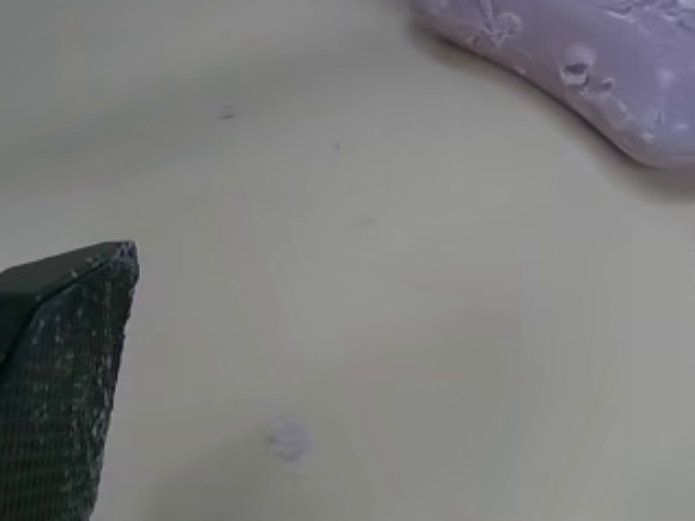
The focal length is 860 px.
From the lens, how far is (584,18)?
19.1 centimetres

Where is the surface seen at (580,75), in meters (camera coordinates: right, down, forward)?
(0.053, -0.042, 0.191)

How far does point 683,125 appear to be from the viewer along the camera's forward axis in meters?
0.180

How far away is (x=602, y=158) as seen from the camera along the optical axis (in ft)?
0.652

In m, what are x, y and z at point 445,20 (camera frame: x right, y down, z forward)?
(0.025, -0.061, 0.212)

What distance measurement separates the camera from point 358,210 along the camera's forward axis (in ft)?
0.604

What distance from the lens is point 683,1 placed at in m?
0.193

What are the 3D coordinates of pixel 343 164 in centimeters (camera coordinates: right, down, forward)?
(-0.1, -2.2, 19.4)

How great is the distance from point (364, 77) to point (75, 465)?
15.0 centimetres

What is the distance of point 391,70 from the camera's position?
0.708 ft

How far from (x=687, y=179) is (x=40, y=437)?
163mm

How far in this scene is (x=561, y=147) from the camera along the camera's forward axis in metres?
0.201

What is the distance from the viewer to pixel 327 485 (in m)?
0.133

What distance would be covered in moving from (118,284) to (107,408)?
14 millimetres

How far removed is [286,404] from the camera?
143 mm
